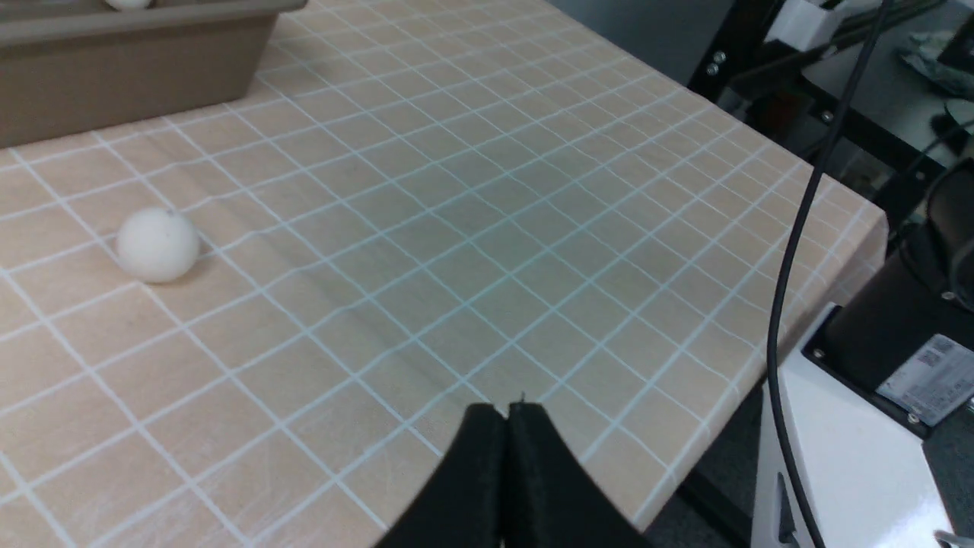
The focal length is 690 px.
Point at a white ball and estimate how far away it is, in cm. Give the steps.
Location: (157, 244)
Edge pixels: (157, 208), (157, 282)
Span in the image = 282 - 208 = 74 px
Actual span ≈ 3.8 cm
Distance = focal length * actual span / span in the image = 690 * 3.8 / 74 = 35.4 cm
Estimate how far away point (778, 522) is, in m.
0.45
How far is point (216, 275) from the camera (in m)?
0.38
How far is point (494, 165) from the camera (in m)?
0.56
